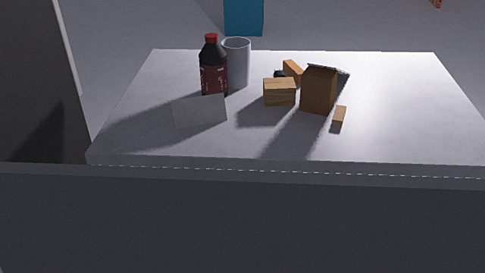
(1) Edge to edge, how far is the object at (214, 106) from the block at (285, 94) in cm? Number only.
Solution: 10
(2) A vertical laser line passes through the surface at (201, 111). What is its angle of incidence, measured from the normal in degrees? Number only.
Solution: 65
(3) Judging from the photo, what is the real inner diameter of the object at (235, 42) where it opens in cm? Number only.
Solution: 7
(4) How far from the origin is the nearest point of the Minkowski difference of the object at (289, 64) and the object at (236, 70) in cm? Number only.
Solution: 11
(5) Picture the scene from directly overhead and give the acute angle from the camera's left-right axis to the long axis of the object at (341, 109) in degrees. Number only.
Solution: 71
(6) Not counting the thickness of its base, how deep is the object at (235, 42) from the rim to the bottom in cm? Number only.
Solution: 10
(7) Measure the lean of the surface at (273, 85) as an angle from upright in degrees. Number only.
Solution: 88
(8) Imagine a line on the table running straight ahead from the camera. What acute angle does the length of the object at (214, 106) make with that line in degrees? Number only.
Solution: 74
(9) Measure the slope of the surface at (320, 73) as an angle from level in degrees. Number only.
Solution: 0
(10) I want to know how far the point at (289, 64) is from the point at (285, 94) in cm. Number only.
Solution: 17
